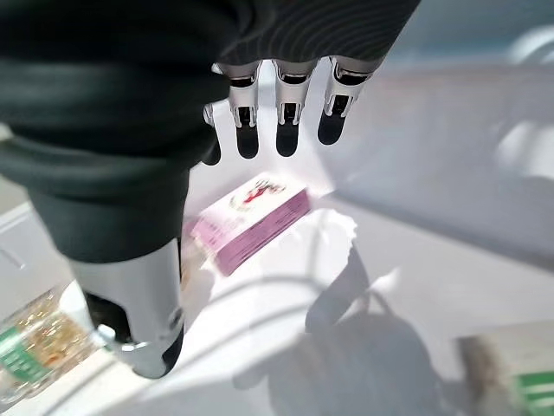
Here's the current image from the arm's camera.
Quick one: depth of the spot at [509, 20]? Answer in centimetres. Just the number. 9.9
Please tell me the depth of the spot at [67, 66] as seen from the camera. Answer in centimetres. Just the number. 4.1
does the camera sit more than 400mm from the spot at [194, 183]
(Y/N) N.
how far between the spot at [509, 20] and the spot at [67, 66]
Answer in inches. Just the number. 5.6
